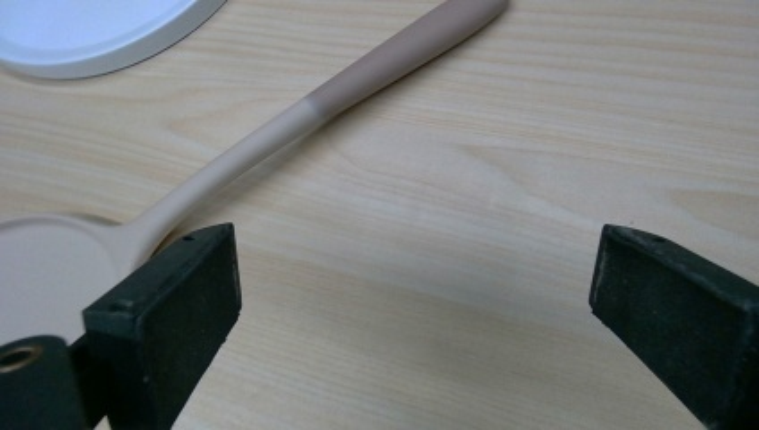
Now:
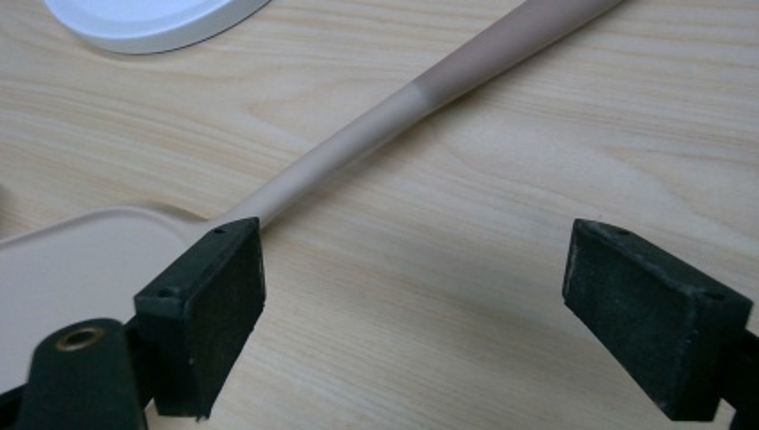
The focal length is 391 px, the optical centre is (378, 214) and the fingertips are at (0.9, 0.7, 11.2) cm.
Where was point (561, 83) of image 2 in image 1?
[429, 97]
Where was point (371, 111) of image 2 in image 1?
[272, 123]
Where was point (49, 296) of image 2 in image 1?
out of view
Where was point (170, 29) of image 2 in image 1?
[94, 56]
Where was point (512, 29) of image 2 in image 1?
[387, 55]
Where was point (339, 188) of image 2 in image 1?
[247, 190]
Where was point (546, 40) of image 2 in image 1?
[416, 63]
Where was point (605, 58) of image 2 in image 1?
[463, 78]
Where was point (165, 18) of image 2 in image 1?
[90, 47]
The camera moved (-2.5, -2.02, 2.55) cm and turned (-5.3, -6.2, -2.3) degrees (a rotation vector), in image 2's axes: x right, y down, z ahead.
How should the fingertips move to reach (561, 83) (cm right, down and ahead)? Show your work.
In image 1: (429, 97)
Lens distortion: small
Without the rotation = (429, 97) rotated by (5.3, 6.2, 2.3) degrees = (481, 56)
Disparity in x = 481 - 561 = -80 px
Pixels from centre = 481 - 378 = 103 px
Depth = (focal length × move right - pixels from centre × move ahead) / disparity = (391 × (-2.5) - 103 × 2.55) / (-80) = (-977.5 - 262.65) / (-80) = -1240.15 / (-80) = 15.5 cm
Right of the camera = (x - centre x) × depth / focal length = (561 - 378) × 15.5 / 391 = 7.3 cm
Down from the camera = (y - centre y) × depth / focal length = (83 - 214) × 15.5 / 391 = -5.2 cm
Offset = (right, down, depth) - fingertips = (7.3, -5.2, 15.5) - (0.9, 0.7, 11.2) = (6.4, -5.9, 4.3) cm
Between the fingers? no
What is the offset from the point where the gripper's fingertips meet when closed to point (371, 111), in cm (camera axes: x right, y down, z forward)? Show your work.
In image 1: (272, 123)
Lens distortion: small
Without the rotation = (272, 123) rotated by (5.3, 6.2, 2.3) degrees = (319, 83)
Disparity in x = 319 - 371 = -52 px
Pixels from centre = 319 - 378 = -59 px
Depth = (focal length × move right - pixels from centre × move ahead) / disparity = (391 × (-2.5) - (-59) × 2.55) / (-52) = (-977.5 - (-150.45)) / (-52) = -827.05 / (-52) = 15.9 cm
Right of the camera = (x - centre x) × depth / focal length = (371 - 378) × 15.9 / 391 = -0.3 cm
Down from the camera = (y - centre y) × depth / focal length = (111 - 214) × 15.9 / 391 = -4.2 cm
Offset = (right, down, depth) - fingertips = (-0.3, -4.2, 15.9) - (0.9, 0.7, 11.2) = (-1.2, -4.9, 4.7) cm
Between the fingers? no
